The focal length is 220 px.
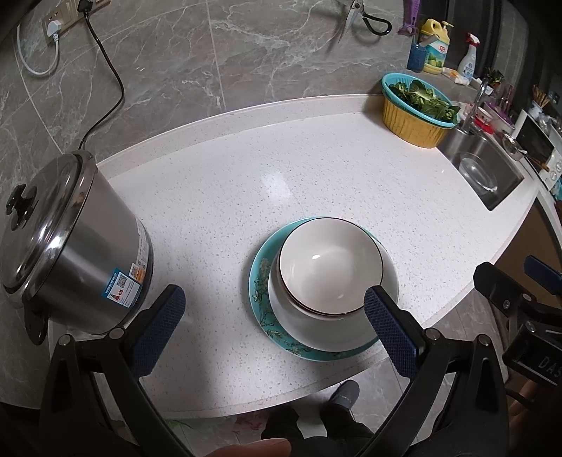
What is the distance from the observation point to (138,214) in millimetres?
375

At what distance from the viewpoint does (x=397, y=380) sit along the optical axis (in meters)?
0.836

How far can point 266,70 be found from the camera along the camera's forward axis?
0.394m

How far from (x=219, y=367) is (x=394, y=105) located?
2.153 ft

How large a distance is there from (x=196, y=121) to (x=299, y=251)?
1.325 ft

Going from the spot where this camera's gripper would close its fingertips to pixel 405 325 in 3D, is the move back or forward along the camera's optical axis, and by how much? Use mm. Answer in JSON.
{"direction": "back", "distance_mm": 61}

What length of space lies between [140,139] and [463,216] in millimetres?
761

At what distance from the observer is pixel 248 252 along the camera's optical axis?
0.328 meters

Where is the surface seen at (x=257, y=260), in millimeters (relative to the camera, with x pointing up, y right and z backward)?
(-36, -23, -276)

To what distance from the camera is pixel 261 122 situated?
0.497 m

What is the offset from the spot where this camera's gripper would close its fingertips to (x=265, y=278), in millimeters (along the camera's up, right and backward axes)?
(-23, -12, -132)

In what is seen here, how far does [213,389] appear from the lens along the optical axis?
0.734ft

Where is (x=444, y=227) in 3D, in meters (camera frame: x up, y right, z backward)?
(0.008, 0.337, -0.343)

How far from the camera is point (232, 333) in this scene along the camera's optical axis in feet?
0.870

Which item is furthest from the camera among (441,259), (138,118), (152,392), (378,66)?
(378,66)

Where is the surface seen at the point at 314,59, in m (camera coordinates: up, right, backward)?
(0.407, 0.092, -0.395)

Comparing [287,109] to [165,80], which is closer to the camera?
[165,80]

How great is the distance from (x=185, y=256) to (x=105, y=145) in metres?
0.358

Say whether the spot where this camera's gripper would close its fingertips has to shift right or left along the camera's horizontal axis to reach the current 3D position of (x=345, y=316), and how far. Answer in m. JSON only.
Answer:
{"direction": "right", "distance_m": 0.065}

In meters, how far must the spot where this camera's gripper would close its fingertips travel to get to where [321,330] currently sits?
0.104

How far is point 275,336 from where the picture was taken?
0.226 metres

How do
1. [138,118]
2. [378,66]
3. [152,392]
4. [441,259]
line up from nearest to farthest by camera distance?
1. [152,392]
2. [441,259]
3. [138,118]
4. [378,66]

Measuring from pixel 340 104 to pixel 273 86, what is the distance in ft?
0.668

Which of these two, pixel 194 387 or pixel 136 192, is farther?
pixel 136 192

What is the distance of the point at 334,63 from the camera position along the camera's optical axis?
41.4cm

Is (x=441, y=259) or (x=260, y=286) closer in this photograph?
(x=260, y=286)

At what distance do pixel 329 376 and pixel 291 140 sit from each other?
46.5cm
